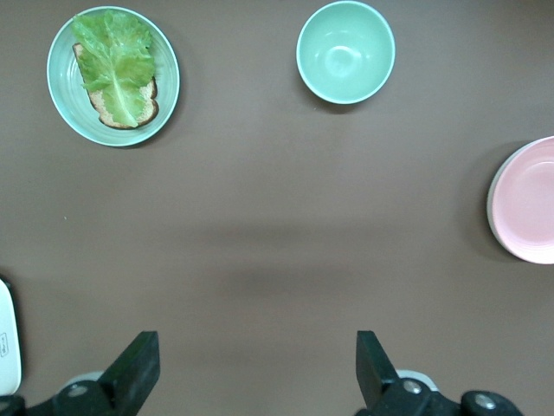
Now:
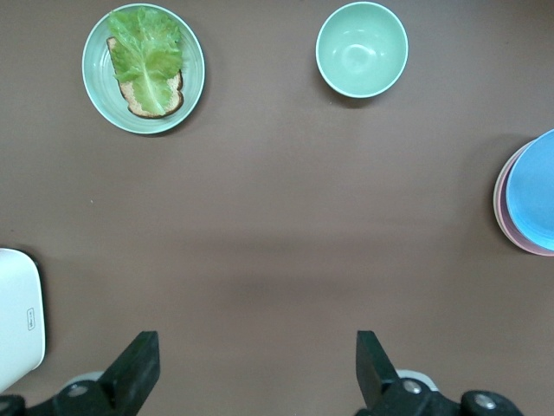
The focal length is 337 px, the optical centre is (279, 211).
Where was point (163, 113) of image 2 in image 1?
[135, 124]
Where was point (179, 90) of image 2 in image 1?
[153, 99]
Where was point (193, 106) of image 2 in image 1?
[169, 115]
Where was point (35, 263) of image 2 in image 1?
[6, 285]
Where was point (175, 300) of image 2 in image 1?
[157, 319]
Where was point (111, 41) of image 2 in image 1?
[77, 47]
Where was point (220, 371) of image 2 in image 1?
[207, 390]
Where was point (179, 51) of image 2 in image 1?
[151, 57]
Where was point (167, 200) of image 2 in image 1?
[145, 215]
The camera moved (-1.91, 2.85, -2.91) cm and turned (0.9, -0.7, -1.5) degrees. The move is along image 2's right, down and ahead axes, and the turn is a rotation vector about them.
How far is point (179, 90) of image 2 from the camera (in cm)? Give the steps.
Match in image 1: (153, 99)
Lens distortion: small
With the camera's turn undone = (153, 99) rotated by (-0.9, 0.7, 1.5) degrees = (161, 102)
Disparity in x = 161 - 179 = -18 px
Pixels from centre = 161 - 279 = -118 px
Depth = (focal length * move right - pixels from centre * move ahead) / disparity = (337 * (-1.91) - (-118) * (-2.91)) / (-18) = (-643.67 - 343.38) / (-18) = -987.05 / (-18) = 54.8 cm
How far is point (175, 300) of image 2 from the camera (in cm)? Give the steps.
Match in image 1: (157, 319)
Lens distortion: small
With the camera's turn undone = (157, 319) rotated by (-0.9, 0.7, 1.5) degrees = (158, 321)
Disparity in y = 321 - 300 = 21 px
Pixels from centre = 321 - 211 = 110 px
Depth = (focal length * move down - pixels from centre * move ahead) / disparity = (337 * 2.85 - 110 * (-2.91)) / 21 = (960.45 - (-320.1)) / 21 = 1280.55 / 21 = 61.0 cm
